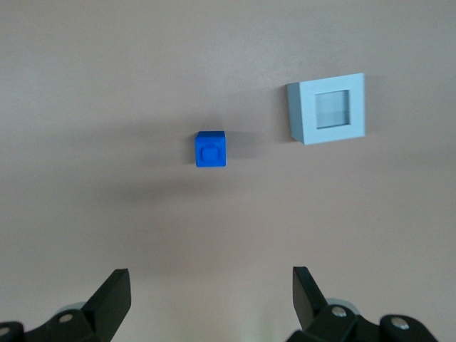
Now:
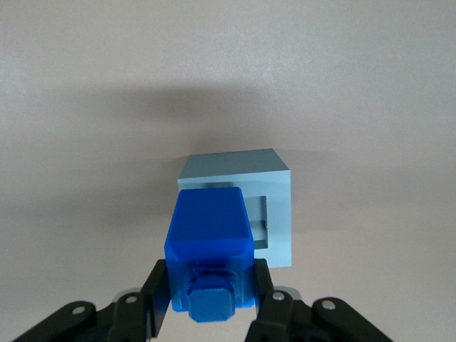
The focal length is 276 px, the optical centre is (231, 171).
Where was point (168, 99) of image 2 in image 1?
[275, 47]
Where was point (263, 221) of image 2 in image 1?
[347, 109]
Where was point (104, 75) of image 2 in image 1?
[236, 34]
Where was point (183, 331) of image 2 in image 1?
[280, 215]
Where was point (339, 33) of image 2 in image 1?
out of view
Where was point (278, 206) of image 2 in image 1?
[357, 97]
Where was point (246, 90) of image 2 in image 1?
[324, 38]
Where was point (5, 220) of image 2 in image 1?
[167, 136]
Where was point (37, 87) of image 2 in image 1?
[195, 44]
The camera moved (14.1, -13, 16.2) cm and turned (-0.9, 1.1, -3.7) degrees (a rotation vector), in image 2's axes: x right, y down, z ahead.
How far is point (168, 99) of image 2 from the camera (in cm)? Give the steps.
In image 1: (275, 47)
Lens distortion: small
Corrected for the turn = (275, 47) rotated by (0.9, -1.1, 3.7) degrees = (278, 45)
Parallax in x = 278 - 168 = 110 px
Pixels from centre = 278 - 231 = 47 px
Depth = (focal length × move right - pixels from centre × move ahead) / parallax = (276 × 14.1 - 47 × 16.2) / 110 = (3891.6 - 761.4) / 110 = 3130.2 / 110 = 28.5 cm
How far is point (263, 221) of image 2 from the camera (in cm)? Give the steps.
In image 1: (347, 109)
Lens distortion: small
Corrected for the turn = (347, 109) rotated by (0.9, -1.1, 3.7) degrees = (345, 112)
Parallax in y = 112 - 221 = -109 px
Pixels from centre = 112 - 171 = -59 px
Depth = (focal length × move down - pixels from centre × move ahead) / parallax = (276 × (-13) - (-59) × 16.2) / (-109) = (-3588 - (-955.8)) / (-109) = -2632.2 / (-109) = 24.1 cm
